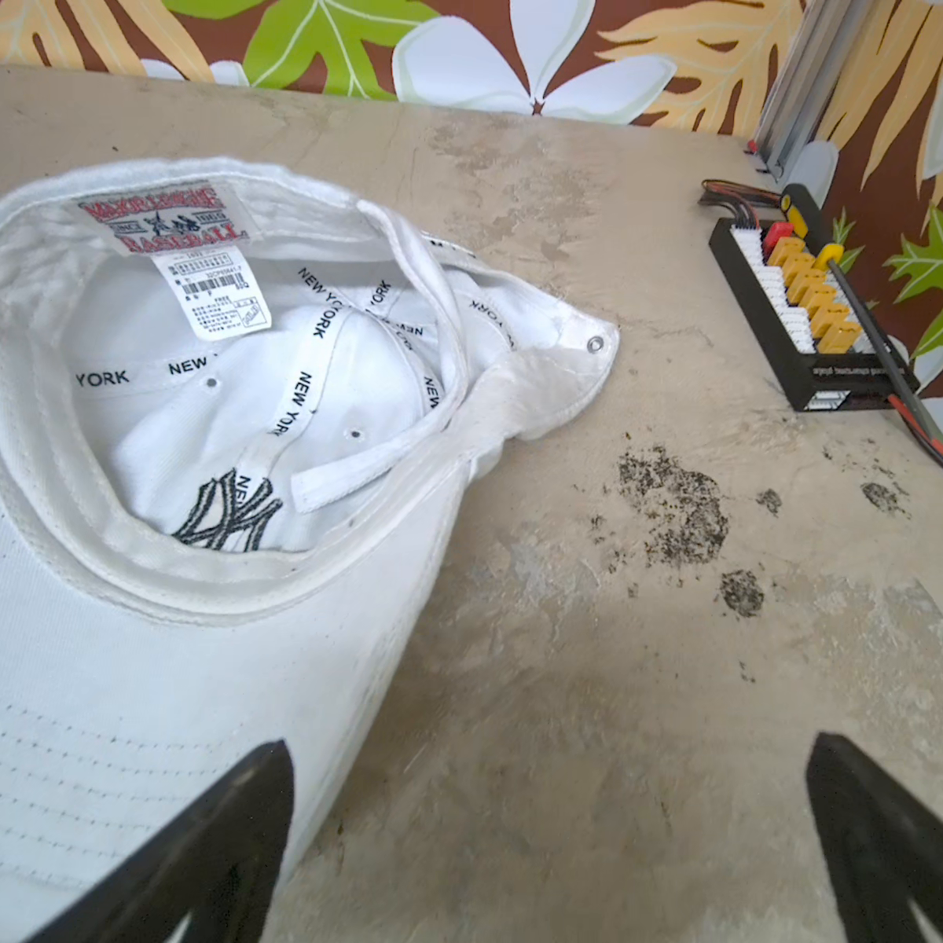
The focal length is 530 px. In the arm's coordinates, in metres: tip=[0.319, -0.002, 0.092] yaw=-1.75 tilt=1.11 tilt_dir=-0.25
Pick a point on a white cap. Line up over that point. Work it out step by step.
White cap: at (42, 652)
Going straight down, the gripper lands at: (511, 823)
Offset right in the picture ≈ -0.148 m
Offset up in the picture ≈ 0.038 m
Picture right, in the arm's axes = (cos(yaw), sin(yaw)) = (cos(-1.75), sin(-1.75)) = (-0.178, -0.984)
Picture up, in the arm's axes = (-sin(yaw), cos(yaw)) = (0.984, -0.178)
Move = offset right × picture right + offset up × picture up = -0.148 × (-0.178, -0.984) + 0.038 × (0.984, -0.178) = (0.064, 0.139) m
Goal = tip + move = (0.319, -0.002) + (0.064, 0.139) = (0.383, 0.137) m
Distance to move = √(0.064² + 0.139²) = 0.153 m
Already lined up (within 0.02 m)? 0.153 ≥ 0.02, so no
